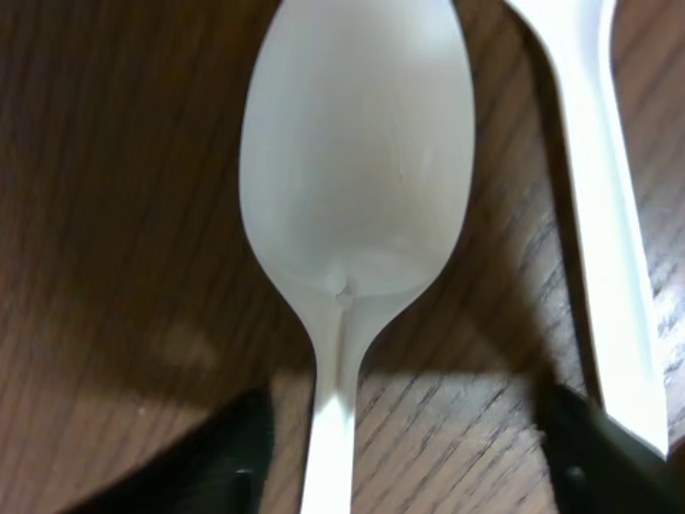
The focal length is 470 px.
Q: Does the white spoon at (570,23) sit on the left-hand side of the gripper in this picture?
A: no
